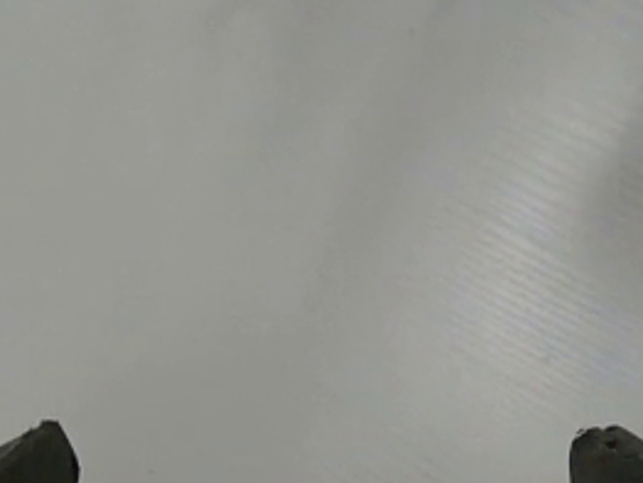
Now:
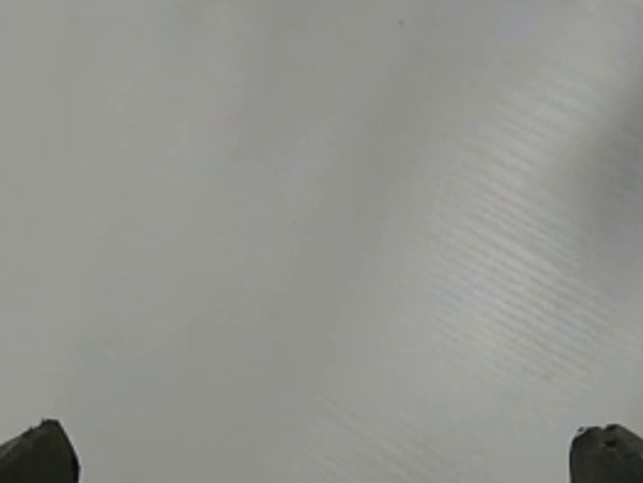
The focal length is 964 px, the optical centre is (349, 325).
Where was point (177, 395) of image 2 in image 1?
[190, 395]
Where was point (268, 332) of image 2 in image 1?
[278, 332]
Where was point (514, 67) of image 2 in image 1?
[514, 78]
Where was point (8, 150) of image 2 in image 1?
[34, 158]
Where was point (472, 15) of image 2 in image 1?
[475, 29]
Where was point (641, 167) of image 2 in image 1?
[635, 173]
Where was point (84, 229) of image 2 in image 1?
[104, 233]
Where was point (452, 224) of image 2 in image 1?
[455, 227]
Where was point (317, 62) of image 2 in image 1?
[329, 74]
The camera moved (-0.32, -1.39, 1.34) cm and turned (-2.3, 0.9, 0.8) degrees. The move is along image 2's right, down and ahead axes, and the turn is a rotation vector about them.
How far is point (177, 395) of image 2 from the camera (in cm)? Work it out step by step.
In image 1: (190, 395)
Lens distortion: small
Without the rotation = (190, 395) rotated by (2.3, -0.9, -0.8) degrees = (175, 359)
Disparity in y = 359 - 395 = -36 px
Pixels from centre = 359 - 325 = 34 px
Depth = (focal length * move down - pixels from centre * move ahead) / disparity = (964 * (-1.39) - 34 * 1.34) / (-36) = (-1339.96 - 45.56) / (-36) = -1385.52 / (-36) = 38.5 cm
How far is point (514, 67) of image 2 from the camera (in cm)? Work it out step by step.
In image 1: (514, 78)
Lens distortion: small
Without the rotation = (514, 78) rotated by (2.3, -0.9, -0.8) degrees = (496, 35)
Disparity in y = 35 - 67 = -32 px
Pixels from centre = 35 - 325 = -290 px
Depth = (focal length * move down - pixels from centre * move ahead) / disparity = (964 * (-1.39) - (-290) * 1.34) / (-32) = (-1339.96 - (-388.6)) / (-32) = -951.36 / (-32) = 29.7 cm
